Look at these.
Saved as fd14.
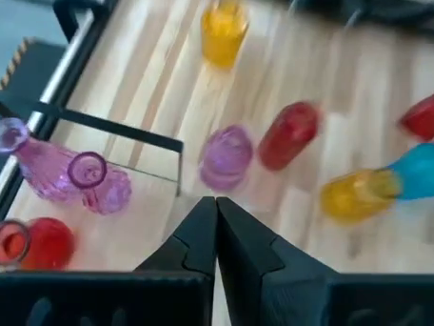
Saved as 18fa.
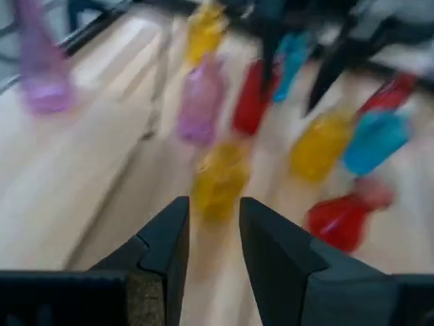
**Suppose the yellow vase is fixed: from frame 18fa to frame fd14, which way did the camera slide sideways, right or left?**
left

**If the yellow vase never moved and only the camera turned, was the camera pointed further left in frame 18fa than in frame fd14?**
no

